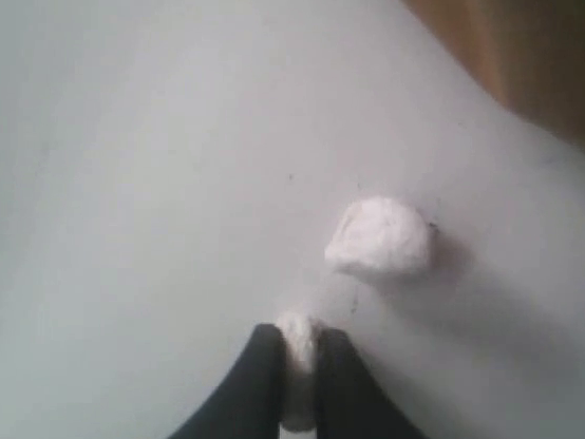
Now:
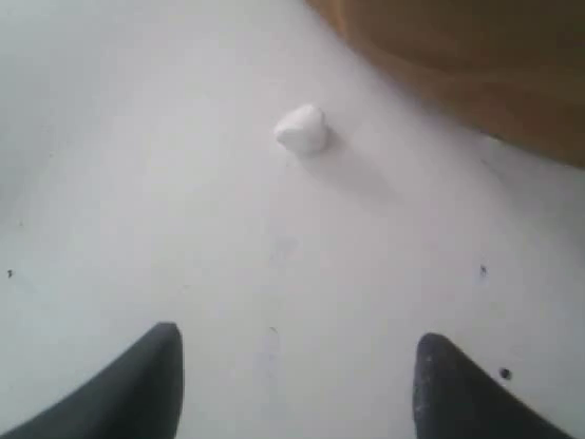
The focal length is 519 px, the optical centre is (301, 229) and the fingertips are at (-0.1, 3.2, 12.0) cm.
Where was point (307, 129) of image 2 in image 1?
[391, 267]
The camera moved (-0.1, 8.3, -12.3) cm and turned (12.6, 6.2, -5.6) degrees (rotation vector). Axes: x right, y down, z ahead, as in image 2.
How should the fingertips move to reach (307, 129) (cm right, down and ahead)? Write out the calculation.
Same point in image 1: (391, 267)
Lens distortion: small
Corrected for the turn = (391, 267) rotated by (-12.6, -6.2, 5.6) degrees = (327, 391)
Parallax in y = 391 - 129 = 262 px
Pixels from centre = 391 - 229 = 162 px
Depth = (focal length × move down - pixels from centre × move ahead) / parallax = (519 × 8.3 - 162 × (-12.3)) / 262 = (4307.7 - (-1992.6)) / 262 = 6300.3 / 262 = 24.0 cm
Right of the camera = (x - centre x) × depth / focal length = (307 - 301) × 24.0 / 519 = 0.3 cm
Down from the camera = (y - centre y) × depth / focal length = (129 - 229) × 24.0 / 519 = -4.6 cm
Offset = (right, down, depth) - fingertips = (0.3, -4.6, 24.0) - (-0.1, 3.2, 12.0) = (0.4, -7.8, 12.0) cm
Would closing now pinch that exact spot? no
